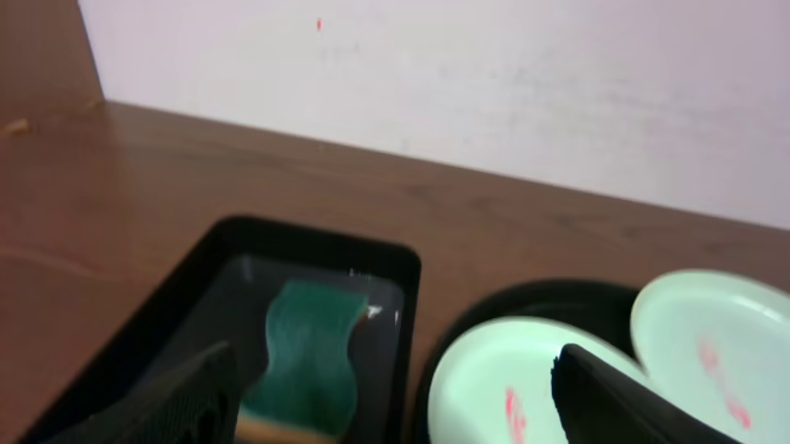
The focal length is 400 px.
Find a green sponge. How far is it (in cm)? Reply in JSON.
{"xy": [298, 408], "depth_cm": 24.0}
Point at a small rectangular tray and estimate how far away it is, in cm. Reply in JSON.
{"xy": [253, 253], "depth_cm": 38.3}
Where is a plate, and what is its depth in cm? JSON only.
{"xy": [489, 396], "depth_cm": 29.0}
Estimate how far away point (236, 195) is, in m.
0.469
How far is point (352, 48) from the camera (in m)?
0.538
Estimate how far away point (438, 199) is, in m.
0.526
